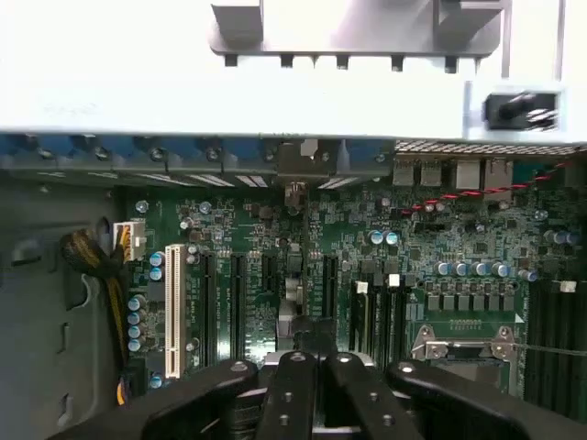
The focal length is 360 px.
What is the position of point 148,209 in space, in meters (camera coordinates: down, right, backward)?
(-0.010, -0.095, -0.238)

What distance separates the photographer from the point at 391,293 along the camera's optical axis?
23.8 centimetres

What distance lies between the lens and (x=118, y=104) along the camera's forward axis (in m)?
0.090

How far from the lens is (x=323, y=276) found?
242 mm

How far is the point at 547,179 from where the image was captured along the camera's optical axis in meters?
0.237

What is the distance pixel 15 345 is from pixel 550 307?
0.311 metres

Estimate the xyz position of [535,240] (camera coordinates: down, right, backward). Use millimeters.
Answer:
(11, 167, -247)

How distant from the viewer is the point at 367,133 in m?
0.092

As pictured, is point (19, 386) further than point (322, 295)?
No

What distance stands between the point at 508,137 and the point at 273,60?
19.8 cm

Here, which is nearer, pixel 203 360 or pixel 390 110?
pixel 390 110

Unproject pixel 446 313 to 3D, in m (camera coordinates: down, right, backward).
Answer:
(0.061, 0.105, -0.246)

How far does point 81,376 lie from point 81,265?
0.073 metres

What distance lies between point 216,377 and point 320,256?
0.152 metres

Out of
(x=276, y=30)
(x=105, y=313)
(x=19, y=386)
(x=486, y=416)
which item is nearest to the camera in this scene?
(x=486, y=416)

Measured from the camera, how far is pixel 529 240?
0.247 metres

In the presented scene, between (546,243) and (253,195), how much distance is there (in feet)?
0.670

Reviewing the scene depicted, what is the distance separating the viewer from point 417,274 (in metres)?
0.245

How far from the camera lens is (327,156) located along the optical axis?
0.132m

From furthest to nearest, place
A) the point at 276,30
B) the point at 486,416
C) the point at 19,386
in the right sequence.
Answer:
the point at 276,30, the point at 19,386, the point at 486,416

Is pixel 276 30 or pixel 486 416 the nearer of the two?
pixel 486 416

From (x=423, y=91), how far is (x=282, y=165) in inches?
2.23

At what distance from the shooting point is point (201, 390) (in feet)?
0.298
